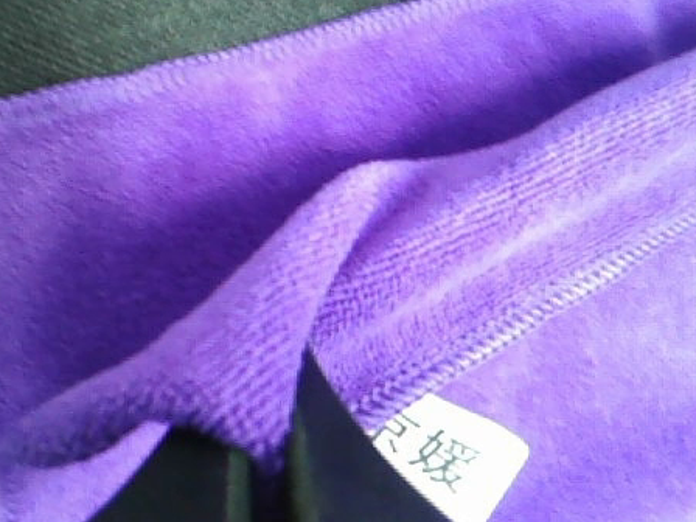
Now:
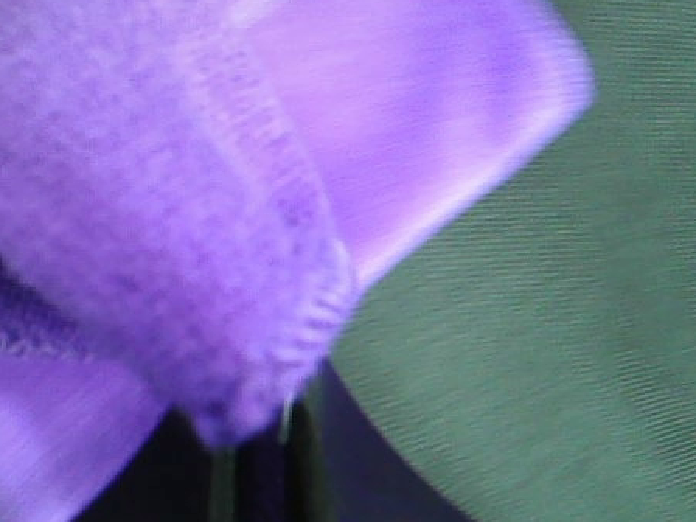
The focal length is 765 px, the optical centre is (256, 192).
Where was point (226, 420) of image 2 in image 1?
on the gripper
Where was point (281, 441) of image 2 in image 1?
on the gripper
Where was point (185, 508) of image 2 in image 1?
on the gripper
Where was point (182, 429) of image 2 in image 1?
on the gripper
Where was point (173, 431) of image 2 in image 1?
on the gripper
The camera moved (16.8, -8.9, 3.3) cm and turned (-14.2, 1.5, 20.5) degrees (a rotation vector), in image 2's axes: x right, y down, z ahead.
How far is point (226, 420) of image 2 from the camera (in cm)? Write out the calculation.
In image 1: it moves with the camera, so can't triangulate
Depth by eye ≈ 9.1 cm
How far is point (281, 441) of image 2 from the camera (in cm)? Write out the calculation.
In image 1: it moves with the camera, so can't triangulate
Depth by eye ≈ 9.1 cm
